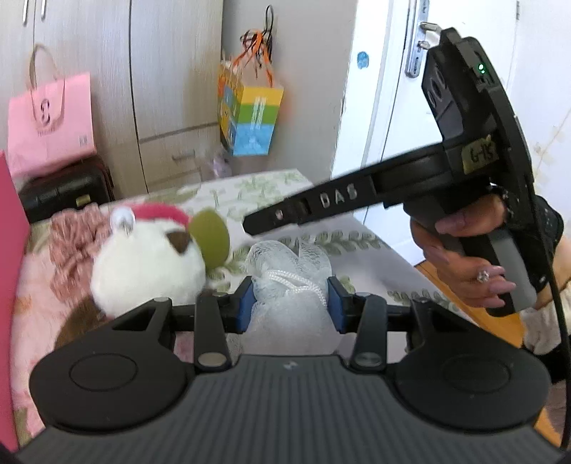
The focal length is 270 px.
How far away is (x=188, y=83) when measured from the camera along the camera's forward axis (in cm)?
83.7

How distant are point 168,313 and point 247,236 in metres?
0.176

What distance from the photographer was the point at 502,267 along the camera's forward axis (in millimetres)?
120

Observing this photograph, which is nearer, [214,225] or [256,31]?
[214,225]

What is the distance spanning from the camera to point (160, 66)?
2.399 feet

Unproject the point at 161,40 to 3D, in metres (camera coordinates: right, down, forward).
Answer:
(-0.432, -0.610, 0.677)

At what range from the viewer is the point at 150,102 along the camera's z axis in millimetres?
783

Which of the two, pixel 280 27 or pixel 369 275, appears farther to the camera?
pixel 280 27

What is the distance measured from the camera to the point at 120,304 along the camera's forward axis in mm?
130

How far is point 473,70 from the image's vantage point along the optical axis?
0.084 metres

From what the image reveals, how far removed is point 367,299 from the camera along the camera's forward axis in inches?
3.99

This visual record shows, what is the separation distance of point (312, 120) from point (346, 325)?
21.06 inches

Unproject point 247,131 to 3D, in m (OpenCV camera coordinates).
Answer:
(-0.104, -0.225, 0.642)

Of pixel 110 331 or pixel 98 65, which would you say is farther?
pixel 98 65

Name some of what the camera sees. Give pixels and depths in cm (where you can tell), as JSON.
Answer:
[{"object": "pink box", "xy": [11, 271]}, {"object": "plush", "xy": [150, 264], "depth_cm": 14.4}]

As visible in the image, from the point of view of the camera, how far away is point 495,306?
0.424 ft

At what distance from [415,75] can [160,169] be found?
92.6 centimetres

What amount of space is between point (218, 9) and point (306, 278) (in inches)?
40.37
